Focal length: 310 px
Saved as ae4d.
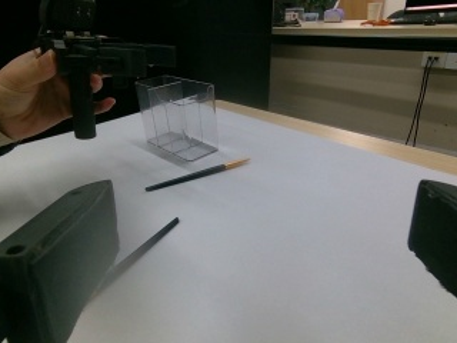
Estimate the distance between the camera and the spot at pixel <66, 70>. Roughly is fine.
about 0.27m

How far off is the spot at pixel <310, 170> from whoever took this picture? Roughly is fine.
about 0.41m

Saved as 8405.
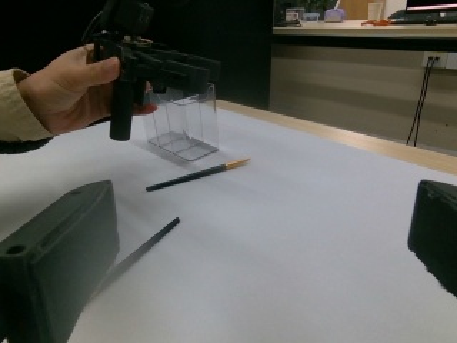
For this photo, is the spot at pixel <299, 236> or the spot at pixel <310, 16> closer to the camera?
the spot at pixel <299, 236>

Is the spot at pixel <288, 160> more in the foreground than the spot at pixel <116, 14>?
no

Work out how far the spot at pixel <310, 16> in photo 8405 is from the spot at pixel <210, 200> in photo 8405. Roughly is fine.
about 1.94m

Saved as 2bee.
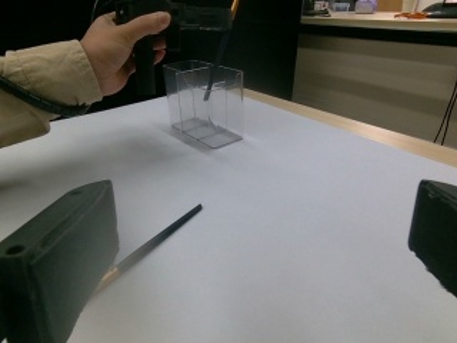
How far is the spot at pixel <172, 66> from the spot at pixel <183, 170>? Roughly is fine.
about 0.18m

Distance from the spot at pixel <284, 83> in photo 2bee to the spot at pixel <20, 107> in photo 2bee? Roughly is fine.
about 1.21m

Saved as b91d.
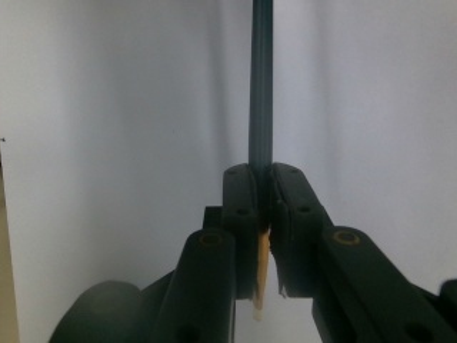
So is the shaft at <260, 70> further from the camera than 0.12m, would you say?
no

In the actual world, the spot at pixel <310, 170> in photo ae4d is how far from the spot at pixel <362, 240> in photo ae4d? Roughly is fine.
about 0.14m

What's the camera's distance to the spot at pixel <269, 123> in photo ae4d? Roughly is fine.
about 0.56m

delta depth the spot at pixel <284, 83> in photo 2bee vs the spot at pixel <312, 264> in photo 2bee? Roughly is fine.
about 1.15m

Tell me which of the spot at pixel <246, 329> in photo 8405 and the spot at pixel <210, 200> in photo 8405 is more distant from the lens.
the spot at pixel <210, 200> in photo 8405

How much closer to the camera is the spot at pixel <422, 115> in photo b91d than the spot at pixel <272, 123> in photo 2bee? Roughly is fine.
0.36m

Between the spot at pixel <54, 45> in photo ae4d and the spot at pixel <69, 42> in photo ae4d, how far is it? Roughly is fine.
about 0.03m

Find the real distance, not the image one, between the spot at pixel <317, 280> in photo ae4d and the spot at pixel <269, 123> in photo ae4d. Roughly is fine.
about 0.36m

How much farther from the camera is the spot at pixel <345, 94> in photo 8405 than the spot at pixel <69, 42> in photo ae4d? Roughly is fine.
1.26m

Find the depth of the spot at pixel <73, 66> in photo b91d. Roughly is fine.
about 0.16m

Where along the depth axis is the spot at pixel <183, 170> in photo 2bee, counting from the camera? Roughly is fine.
about 0.40m

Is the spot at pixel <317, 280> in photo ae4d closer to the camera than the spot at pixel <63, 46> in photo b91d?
no

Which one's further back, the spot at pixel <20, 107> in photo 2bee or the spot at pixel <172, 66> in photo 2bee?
the spot at pixel <172, 66> in photo 2bee

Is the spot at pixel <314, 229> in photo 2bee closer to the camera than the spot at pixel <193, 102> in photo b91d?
no

